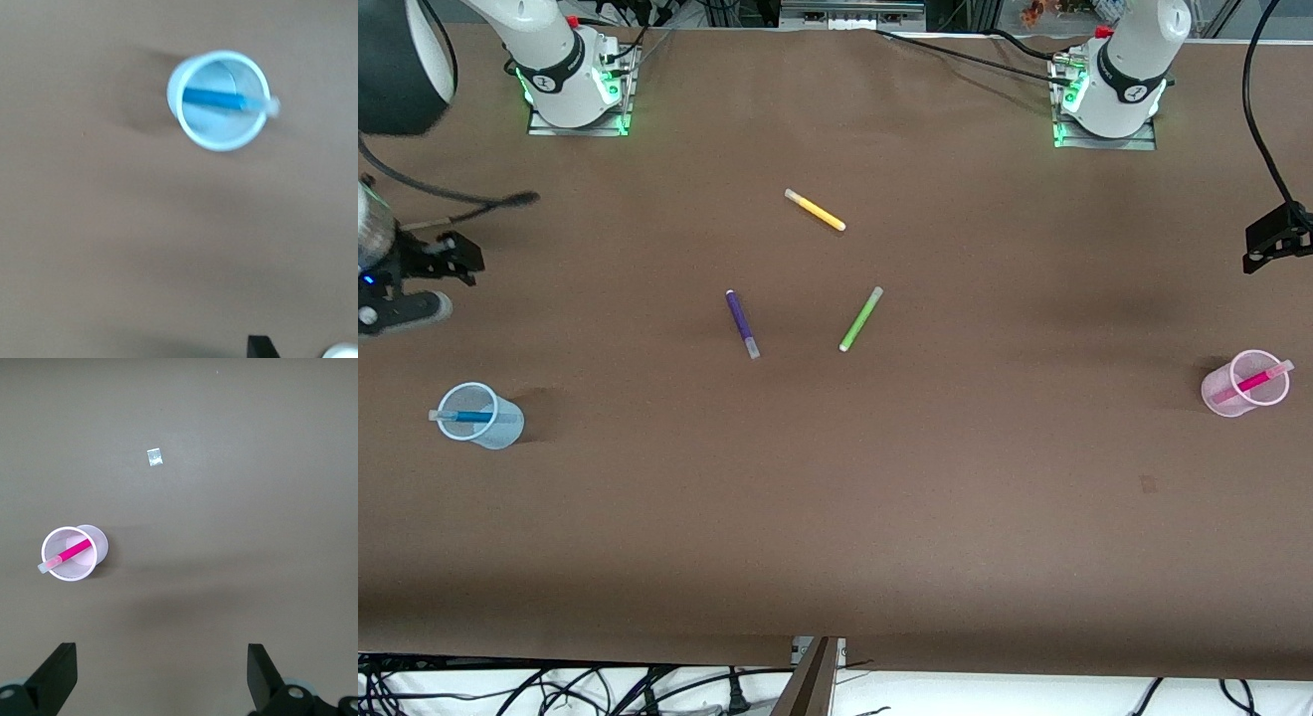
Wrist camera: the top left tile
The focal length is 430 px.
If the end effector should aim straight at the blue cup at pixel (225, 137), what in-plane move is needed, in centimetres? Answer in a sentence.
Move 8.8 cm to the right and 8.2 cm up to align with the blue cup at pixel (225, 137).
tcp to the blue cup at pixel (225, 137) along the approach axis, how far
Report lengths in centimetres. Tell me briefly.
Approximately 29.1 cm.
